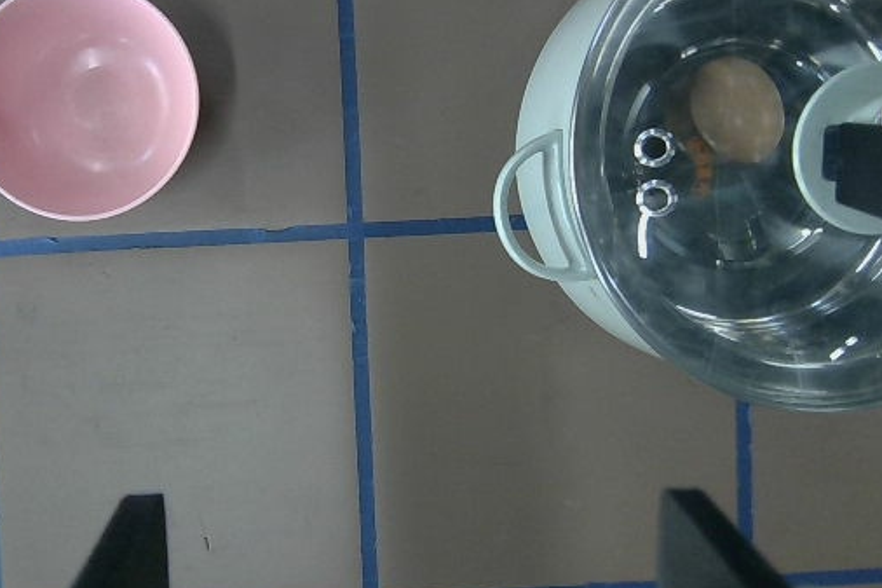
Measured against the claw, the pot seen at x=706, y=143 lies right.
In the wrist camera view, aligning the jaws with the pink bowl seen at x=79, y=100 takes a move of 17.6 centimetres to the left and 9.6 centimetres up.
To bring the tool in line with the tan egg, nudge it right.
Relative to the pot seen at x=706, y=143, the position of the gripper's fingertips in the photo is lower.
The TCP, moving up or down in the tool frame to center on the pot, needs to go 7.0 centimetres up.
